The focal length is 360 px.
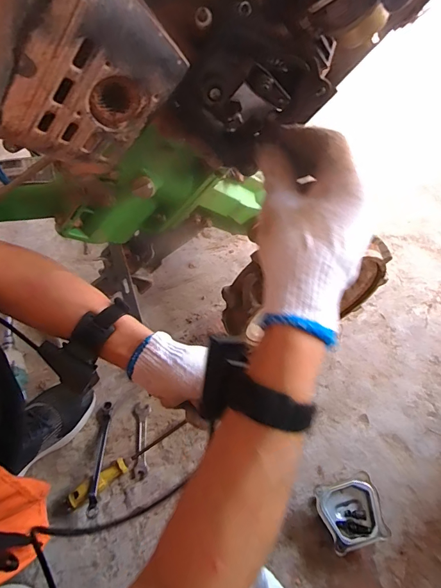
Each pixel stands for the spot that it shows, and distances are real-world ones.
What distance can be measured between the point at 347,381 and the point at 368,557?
0.330 m

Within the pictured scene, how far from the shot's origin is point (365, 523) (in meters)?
0.661

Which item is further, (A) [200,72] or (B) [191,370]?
(B) [191,370]

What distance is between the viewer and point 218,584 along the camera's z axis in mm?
228

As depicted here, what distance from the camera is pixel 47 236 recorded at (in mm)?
972

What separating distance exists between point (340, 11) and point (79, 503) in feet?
2.566

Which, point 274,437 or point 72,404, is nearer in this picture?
point 274,437

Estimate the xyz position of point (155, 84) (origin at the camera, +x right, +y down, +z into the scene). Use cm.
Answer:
(-4.0, -12.9, 22.2)

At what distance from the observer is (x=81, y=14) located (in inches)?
7.17

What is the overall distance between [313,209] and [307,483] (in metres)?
0.649

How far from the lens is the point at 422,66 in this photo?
1.115 m

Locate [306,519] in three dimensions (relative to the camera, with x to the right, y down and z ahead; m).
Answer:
(0.165, 0.435, 0.691)

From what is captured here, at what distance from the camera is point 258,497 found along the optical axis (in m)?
0.239

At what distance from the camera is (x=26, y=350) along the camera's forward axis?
0.823 m

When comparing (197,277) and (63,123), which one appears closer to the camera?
(63,123)

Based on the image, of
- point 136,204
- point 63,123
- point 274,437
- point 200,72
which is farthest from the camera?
point 136,204

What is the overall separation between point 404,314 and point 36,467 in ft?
2.921

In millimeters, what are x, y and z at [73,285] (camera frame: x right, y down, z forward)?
(-169, -10, 414)

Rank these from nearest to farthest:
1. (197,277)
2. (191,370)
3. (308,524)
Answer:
(191,370) → (308,524) → (197,277)

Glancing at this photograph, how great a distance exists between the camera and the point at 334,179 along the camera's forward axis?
26.0 cm

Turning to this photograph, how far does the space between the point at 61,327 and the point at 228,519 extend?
0.272 metres

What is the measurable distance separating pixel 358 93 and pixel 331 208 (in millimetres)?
1040

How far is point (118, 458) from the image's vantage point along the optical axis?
70.4cm
